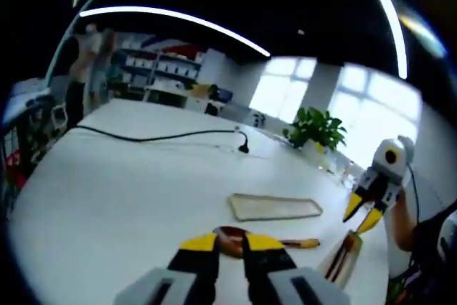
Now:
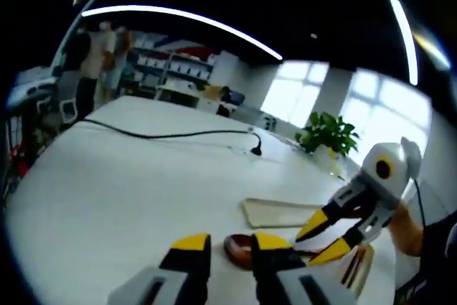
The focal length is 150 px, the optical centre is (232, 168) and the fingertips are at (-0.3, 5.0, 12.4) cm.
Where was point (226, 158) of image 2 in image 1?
[214, 157]
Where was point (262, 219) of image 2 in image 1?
[250, 213]
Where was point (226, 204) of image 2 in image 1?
[214, 200]
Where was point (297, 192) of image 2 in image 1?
[285, 187]
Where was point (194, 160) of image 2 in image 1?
[185, 160]
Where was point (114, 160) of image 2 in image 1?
[110, 164]
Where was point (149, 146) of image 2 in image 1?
[141, 148]
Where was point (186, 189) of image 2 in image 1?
[178, 189]
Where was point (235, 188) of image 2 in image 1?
[223, 185]
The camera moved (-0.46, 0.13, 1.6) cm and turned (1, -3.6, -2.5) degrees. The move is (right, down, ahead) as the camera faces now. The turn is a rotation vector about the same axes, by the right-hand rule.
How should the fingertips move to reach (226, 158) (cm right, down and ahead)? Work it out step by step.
Match in image 1: (214, 157)
Lens distortion: small
With the camera's turn undone = (214, 157) rotated by (-1, 3.6, 2.5) degrees = (224, 159)
Parallax in x = 224 - 226 = -2 px, too small to triangulate
Depth by eye: about 34.0 cm
Right of the camera = (x - centre x) * depth / focal length = (226 - 232) * 34.0 / 150 = -1.4 cm
Down from the camera = (y - centre y) * depth / focal length = (158 - 168) * 34.0 / 150 = -2.3 cm
From the fingertips = (right, down, depth) - fingertips = (-1.4, -2.3, 34.0) - (-0.3, 5.0, 12.4) = (-1.1, -7.3, 21.6) cm
Between the fingers? no
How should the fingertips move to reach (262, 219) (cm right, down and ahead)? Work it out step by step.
Match in image 1: (250, 213)
Lens distortion: small
With the camera's turn undone = (250, 213) rotated by (-1, 3.6, 2.5) degrees = (258, 217)
Parallax in x = 258 - 262 = -4 px, too small to triangulate
Depth by eye: about 19.8 cm
Right of the camera: about 4.2 cm
Down from the camera: about 7.2 cm
From the fingertips = (right, down, depth) - fingertips = (4.2, 7.2, 19.8) - (-0.3, 5.0, 12.4) = (4.5, 2.2, 7.4) cm
Between the fingers? no
